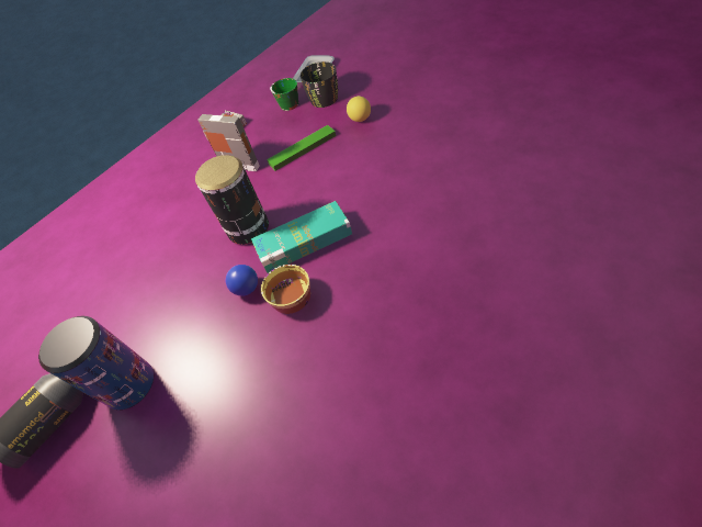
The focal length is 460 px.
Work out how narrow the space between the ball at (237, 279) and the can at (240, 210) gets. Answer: around 5.7 centimetres
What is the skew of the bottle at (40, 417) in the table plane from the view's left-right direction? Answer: around 56°
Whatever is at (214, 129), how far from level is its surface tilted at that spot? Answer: around 90°
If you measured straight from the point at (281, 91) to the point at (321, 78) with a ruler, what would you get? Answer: around 8.2 centimetres
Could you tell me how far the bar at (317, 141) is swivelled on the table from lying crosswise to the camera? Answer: around 35°
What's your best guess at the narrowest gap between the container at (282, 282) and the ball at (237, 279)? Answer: around 1.4 centimetres
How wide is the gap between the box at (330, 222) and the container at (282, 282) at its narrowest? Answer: around 2.1 centimetres
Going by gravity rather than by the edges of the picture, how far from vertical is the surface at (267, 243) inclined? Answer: around 90°
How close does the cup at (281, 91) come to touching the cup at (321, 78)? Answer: around 1.0 centimetres
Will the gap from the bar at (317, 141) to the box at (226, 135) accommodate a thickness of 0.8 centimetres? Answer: yep
